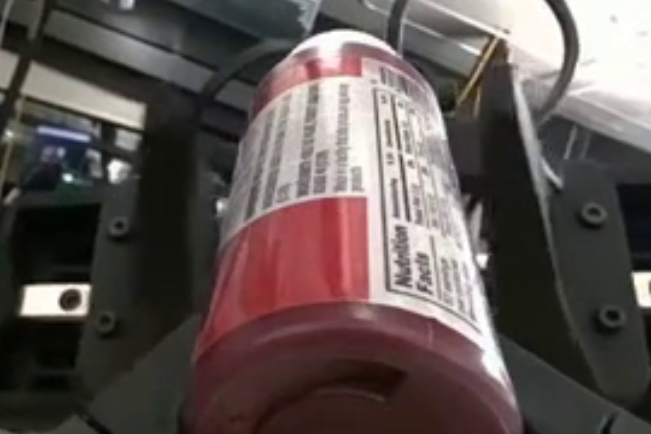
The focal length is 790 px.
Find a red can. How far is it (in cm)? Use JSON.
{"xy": [350, 403], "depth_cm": 7.4}
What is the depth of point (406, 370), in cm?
7.2
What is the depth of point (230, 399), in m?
0.075
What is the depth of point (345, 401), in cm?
7.4
